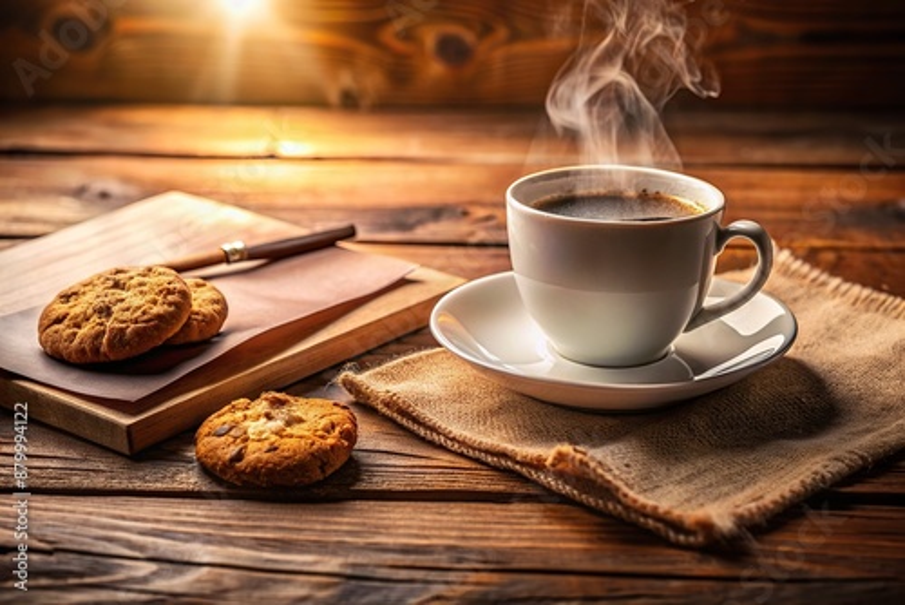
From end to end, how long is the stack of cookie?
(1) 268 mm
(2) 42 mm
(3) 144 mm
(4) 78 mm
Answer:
4
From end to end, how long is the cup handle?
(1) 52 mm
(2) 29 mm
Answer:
1
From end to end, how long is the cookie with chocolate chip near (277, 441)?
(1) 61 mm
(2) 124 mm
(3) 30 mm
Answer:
1
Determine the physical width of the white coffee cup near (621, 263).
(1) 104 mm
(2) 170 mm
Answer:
1
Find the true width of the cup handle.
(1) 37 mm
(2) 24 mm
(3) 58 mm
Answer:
2
